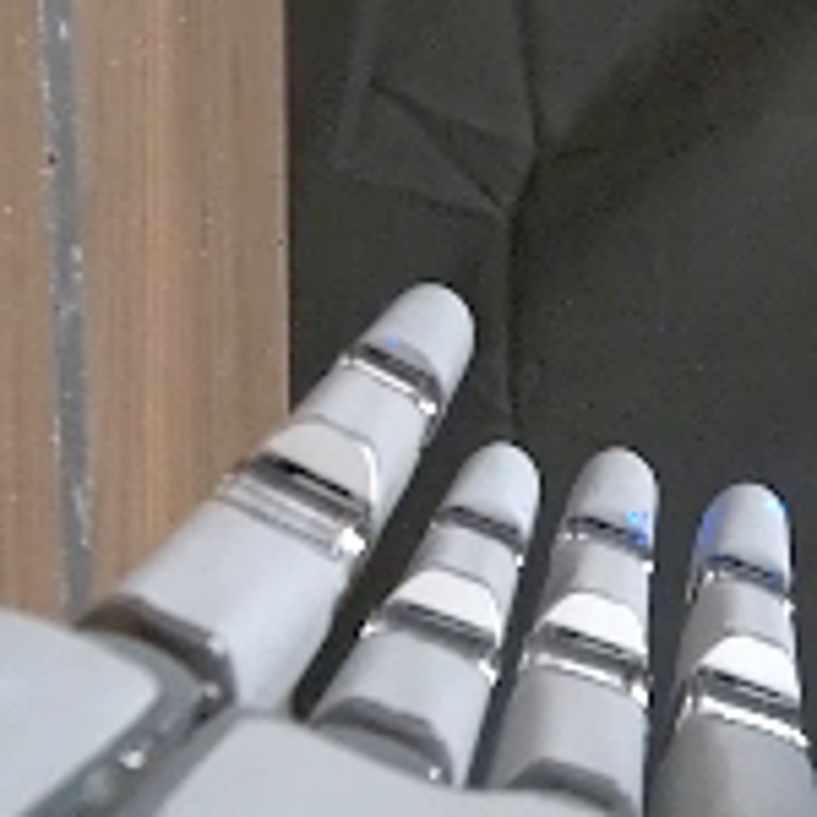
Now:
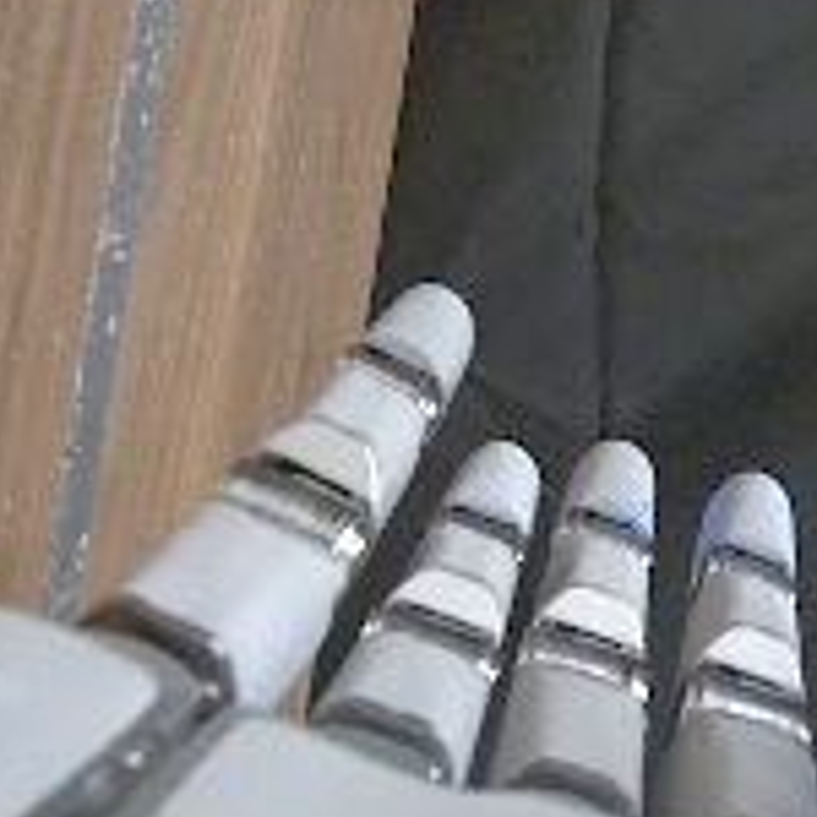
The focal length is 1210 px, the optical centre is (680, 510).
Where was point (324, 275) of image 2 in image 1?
out of view
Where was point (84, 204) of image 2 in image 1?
out of view
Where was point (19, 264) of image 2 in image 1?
out of view
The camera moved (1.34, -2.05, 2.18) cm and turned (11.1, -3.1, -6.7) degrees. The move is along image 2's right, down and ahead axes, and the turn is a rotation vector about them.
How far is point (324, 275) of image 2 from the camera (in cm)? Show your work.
In image 1: out of view, so can't triangulate
Estimated depth ≈ 44.4 cm
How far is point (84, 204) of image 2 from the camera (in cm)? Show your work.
In image 1: out of view, so can't triangulate
Estimated depth ≈ 25.3 cm
